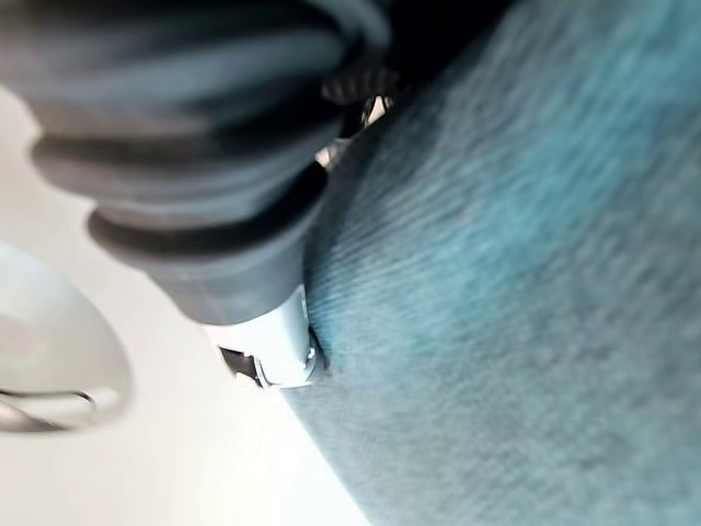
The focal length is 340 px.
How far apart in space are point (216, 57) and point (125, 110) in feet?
0.045

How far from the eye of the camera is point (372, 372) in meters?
0.093

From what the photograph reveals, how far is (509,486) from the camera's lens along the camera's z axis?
0.244 feet

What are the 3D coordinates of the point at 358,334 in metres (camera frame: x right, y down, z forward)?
(0.006, 0.014, 0.089)

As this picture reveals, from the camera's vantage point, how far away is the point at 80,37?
0.037 meters

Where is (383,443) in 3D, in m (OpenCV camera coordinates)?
(0.014, 0.047, 0.100)

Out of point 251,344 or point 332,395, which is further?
point 332,395

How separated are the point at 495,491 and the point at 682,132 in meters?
0.074

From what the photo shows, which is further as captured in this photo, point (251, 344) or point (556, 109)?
point (251, 344)

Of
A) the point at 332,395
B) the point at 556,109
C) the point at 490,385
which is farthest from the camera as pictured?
the point at 332,395

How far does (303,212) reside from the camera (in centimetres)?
6.5

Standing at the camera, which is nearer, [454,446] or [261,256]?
[261,256]

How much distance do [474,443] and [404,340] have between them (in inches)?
1.07

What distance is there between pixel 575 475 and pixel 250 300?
0.069m

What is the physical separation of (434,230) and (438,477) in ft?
0.205

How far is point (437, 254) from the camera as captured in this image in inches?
2.65

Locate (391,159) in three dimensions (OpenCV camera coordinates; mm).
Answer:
(11, -24, 68)

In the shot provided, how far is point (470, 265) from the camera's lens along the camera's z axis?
6.4 centimetres

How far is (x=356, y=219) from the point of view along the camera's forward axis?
0.076 meters

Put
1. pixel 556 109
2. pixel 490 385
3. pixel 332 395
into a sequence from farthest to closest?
1. pixel 332 395
2. pixel 490 385
3. pixel 556 109

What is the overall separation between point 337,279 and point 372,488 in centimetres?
6.9

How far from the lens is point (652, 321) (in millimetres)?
50

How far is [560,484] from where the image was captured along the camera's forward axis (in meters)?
0.066
